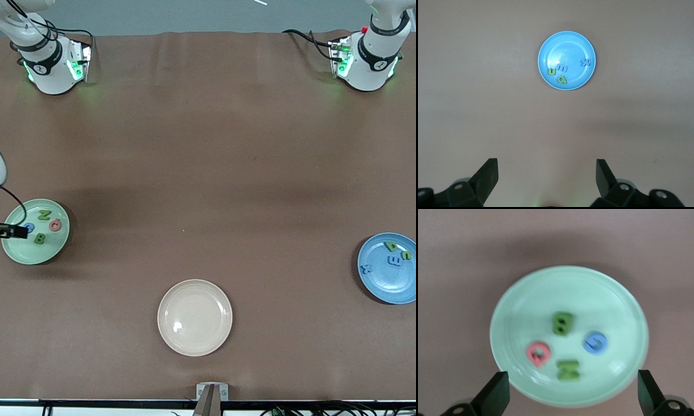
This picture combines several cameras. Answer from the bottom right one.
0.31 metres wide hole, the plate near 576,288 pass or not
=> Yes.
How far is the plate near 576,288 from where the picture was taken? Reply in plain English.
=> The camera is 0.278 metres from the plate near 576,288.
